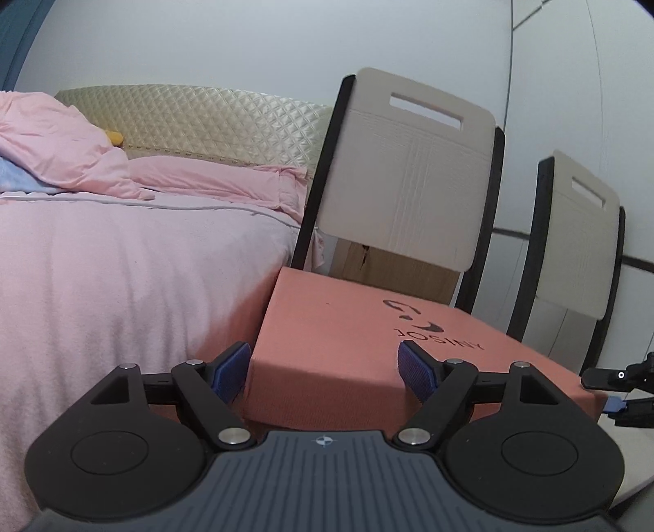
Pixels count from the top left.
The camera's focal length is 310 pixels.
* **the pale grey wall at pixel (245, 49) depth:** 1169 mm
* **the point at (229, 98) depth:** 1146 mm
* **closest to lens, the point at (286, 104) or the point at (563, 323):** the point at (563, 323)
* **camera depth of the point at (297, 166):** 1218 mm
